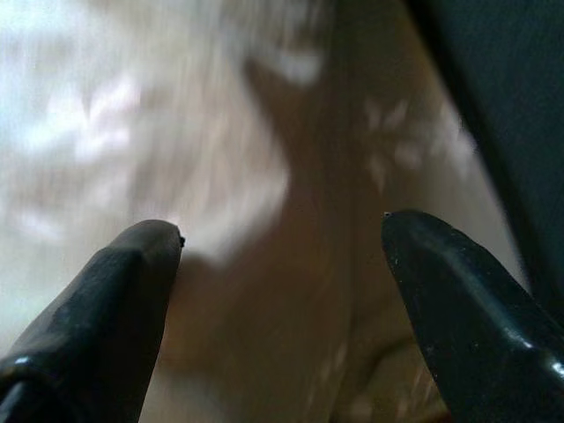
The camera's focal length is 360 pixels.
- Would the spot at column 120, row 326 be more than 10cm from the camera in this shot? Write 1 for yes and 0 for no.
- 0
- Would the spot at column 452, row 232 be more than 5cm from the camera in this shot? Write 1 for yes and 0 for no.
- 1
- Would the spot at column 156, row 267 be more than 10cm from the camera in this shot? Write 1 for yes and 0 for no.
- 0
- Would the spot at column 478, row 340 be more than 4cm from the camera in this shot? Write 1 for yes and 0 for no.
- 1
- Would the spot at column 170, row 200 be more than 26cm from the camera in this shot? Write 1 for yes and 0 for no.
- 0
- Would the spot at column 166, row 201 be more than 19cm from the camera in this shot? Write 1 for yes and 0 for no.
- 0
